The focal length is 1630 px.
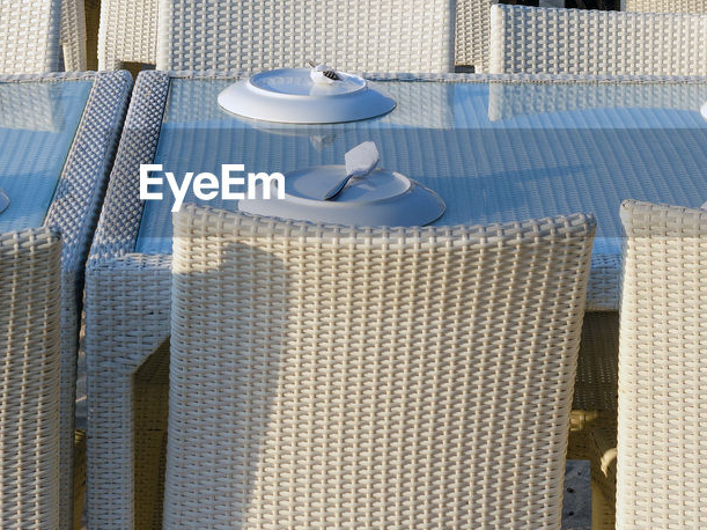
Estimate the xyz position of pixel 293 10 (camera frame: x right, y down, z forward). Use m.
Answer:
(-0.10, -0.44, 2.80)

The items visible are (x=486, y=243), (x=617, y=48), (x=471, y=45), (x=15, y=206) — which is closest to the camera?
(x=486, y=243)

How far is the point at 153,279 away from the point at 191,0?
1149 mm

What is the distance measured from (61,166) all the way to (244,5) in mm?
818

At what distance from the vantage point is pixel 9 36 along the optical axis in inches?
108

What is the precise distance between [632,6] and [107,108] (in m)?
1.68

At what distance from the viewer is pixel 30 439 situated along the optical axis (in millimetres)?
1600

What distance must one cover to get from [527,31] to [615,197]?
0.83 m

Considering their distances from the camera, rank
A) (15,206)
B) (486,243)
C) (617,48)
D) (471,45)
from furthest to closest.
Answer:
1. (471,45)
2. (617,48)
3. (15,206)
4. (486,243)

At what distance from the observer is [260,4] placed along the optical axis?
2.81 metres

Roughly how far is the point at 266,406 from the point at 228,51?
1293 mm

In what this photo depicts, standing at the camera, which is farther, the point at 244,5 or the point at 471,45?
the point at 471,45

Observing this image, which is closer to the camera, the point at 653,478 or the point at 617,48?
the point at 653,478

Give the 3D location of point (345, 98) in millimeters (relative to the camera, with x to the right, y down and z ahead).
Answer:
(-12, -238, 2325)

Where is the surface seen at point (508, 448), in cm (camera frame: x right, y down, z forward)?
(16, 18, 165)

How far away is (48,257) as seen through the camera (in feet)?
5.02

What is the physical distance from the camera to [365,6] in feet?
9.21

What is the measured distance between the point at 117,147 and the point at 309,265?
0.69 metres

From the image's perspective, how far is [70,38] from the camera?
3646 mm

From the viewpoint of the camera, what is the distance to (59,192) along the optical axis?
197 centimetres

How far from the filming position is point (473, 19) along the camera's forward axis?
364cm

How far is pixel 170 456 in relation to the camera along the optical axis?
1.66 meters
